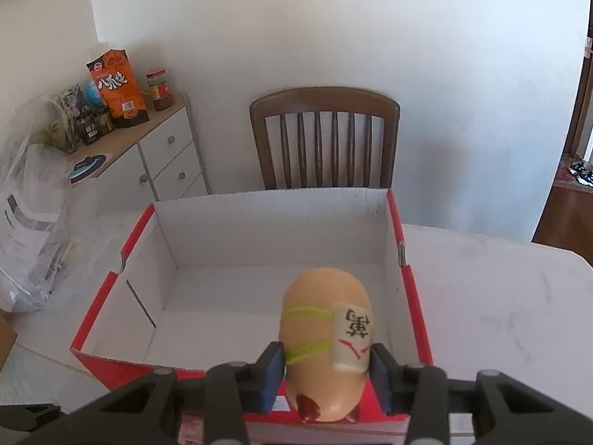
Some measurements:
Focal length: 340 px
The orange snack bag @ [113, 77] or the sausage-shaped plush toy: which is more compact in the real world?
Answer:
sausage-shaped plush toy
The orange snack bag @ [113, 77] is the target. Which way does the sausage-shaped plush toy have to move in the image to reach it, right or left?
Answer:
left
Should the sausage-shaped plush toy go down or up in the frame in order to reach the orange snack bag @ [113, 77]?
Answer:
up
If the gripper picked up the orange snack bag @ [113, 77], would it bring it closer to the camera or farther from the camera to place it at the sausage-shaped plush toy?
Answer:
closer
